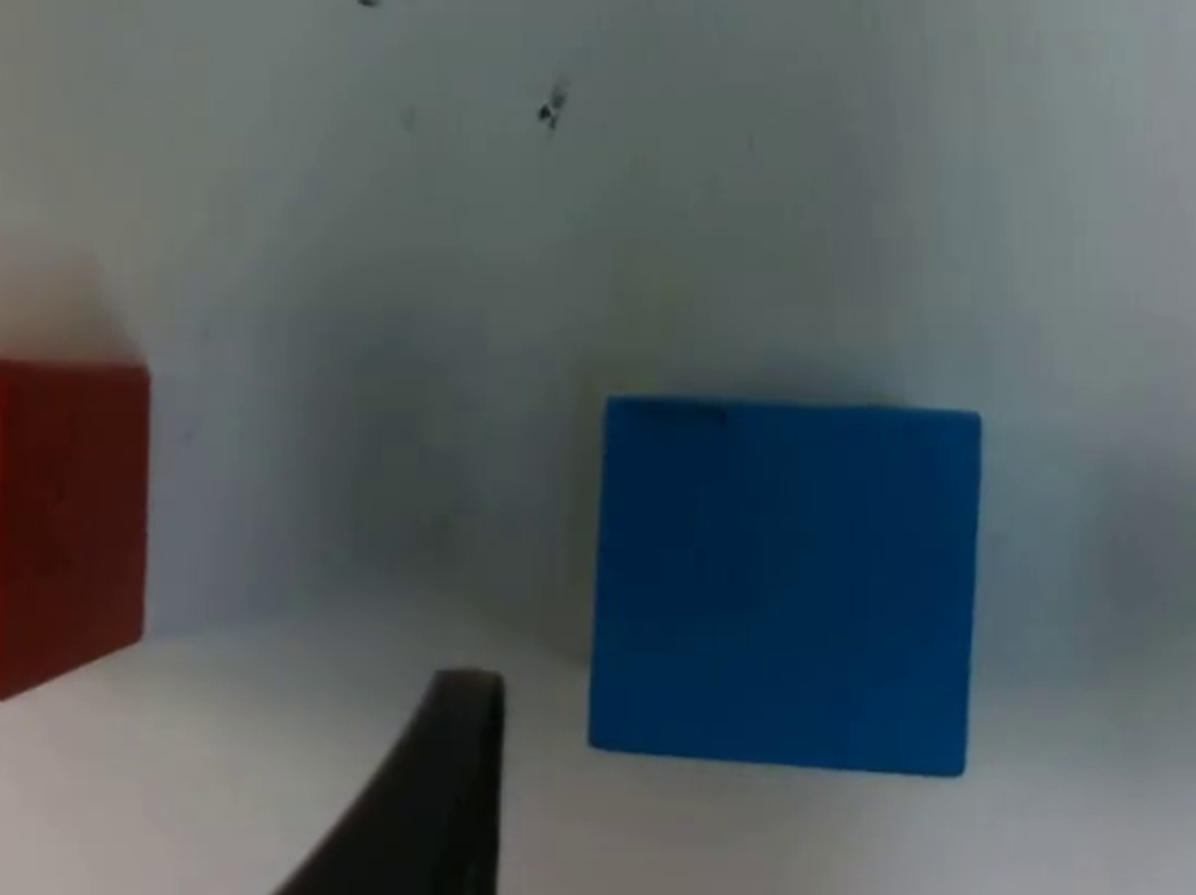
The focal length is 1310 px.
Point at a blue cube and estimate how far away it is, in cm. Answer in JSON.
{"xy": [783, 584], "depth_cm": 17.6}
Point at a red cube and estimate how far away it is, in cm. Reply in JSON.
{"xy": [1, 526], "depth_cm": 18.8}
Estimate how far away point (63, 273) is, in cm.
24.0
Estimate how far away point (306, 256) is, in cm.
23.5
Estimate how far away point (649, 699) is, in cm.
17.8
